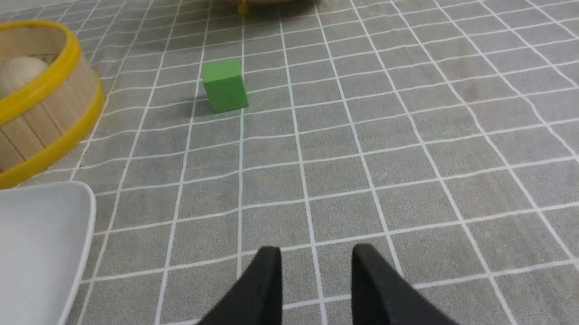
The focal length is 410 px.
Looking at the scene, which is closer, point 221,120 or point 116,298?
point 116,298

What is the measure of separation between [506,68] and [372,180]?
196 mm

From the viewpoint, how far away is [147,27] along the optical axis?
582 millimetres

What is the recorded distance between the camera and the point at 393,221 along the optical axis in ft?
0.91

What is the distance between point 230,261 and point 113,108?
252mm

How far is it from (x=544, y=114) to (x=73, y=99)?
413 mm

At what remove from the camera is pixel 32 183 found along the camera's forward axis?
0.35 metres

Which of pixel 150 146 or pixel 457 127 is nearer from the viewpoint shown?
pixel 457 127

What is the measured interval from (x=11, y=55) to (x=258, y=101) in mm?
317

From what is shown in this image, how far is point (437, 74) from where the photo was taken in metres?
0.40

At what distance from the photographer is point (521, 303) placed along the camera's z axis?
22.4 centimetres

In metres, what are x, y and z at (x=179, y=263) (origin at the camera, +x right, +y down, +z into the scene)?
(-0.079, 0.062, 0.272)

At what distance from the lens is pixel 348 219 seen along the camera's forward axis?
282 millimetres

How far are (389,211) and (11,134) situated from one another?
0.31 metres

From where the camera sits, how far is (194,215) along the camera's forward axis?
0.30 m

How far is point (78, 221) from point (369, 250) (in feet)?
0.82

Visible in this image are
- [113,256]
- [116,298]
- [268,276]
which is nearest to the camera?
[268,276]

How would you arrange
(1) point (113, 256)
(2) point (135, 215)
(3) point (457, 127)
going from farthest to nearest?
(3) point (457, 127) → (2) point (135, 215) → (1) point (113, 256)

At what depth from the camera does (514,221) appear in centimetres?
26.4

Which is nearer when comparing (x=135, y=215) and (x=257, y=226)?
(x=257, y=226)

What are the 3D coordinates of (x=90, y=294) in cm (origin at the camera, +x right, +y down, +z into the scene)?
(-13.3, 8.0, 26.4)

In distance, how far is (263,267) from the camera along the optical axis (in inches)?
3.91

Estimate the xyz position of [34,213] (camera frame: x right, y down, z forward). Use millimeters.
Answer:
(-196, 32, 307)
